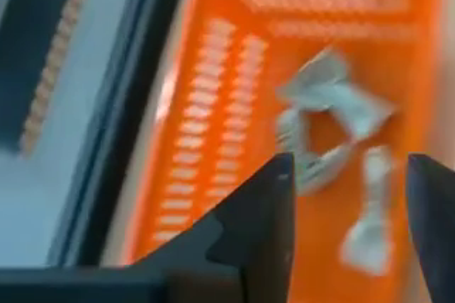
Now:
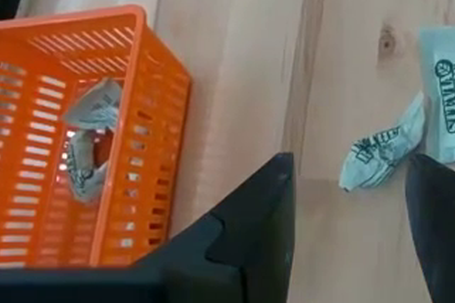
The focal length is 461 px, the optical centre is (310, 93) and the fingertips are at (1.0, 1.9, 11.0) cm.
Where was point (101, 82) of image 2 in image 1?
[324, 50]
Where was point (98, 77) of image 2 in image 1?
[320, 42]
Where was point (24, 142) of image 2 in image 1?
[228, 114]
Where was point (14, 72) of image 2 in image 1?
[225, 33]
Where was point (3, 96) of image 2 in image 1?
[212, 61]
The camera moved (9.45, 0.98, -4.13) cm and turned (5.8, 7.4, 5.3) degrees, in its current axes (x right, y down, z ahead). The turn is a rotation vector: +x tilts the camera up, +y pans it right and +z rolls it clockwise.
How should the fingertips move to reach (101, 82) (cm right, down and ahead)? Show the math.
In image 1: (324, 50)
Lens distortion: small
Without the rotation = (324, 50) rotated by (-5.8, -7.4, -5.3) degrees = (263, 98)
Shift in x = 263 - 101 = 162 px
Pixels from centre = 263 - 310 = -47 px
Depth = (focal length * move right - pixels from centre * move ahead) / shift = (461 * 9.45 - (-47) * (-4.13)) / 162 = (4356.45 - 194.11) / 162 = 4162.34 / 162 = 25.7 cm
Right of the camera = (x - centre x) * depth / focal length = (101 - 310) * 25.7 / 461 = -11.7 cm
Down from the camera = (y - centre y) * depth / focal length = (82 - 93) * 25.7 / 461 = -0.6 cm
Offset = (right, down, depth) - fingertips = (-11.7, -0.6, 25.7) - (1.0, 1.9, 11.0) = (-12.7, -2.5, 14.7) cm
If I closed now, would that point be between the fingertips? no
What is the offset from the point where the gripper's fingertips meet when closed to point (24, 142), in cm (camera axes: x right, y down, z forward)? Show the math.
In image 1: (228, 114)
Lens distortion: small
Without the rotation = (228, 114) rotated by (-5.8, -7.4, -5.3) degrees = (168, 173)
Shift in x = 168 - 24 = 144 px
Pixels from centre = 168 - 310 = -142 px
Depth = (focal length * move right - pixels from centre * move ahead) / shift = (461 * 9.45 - (-142) * (-4.13)) / 144 = (4356.45 - 586.46) / 144 = 3769.99 / 144 = 26.2 cm
Right of the camera = (x - centre x) * depth / focal length = (24 - 310) * 26.2 / 461 = -16.3 cm
Down from the camera = (y - centre y) * depth / focal length = (142 - 93) * 26.2 / 461 = 2.8 cm
Offset = (right, down, depth) - fingertips = (-16.3, 2.8, 26.2) - (1.0, 1.9, 11.0) = (-17.3, 0.9, 15.2) cm
If I closed now, would that point be between the fingertips? no
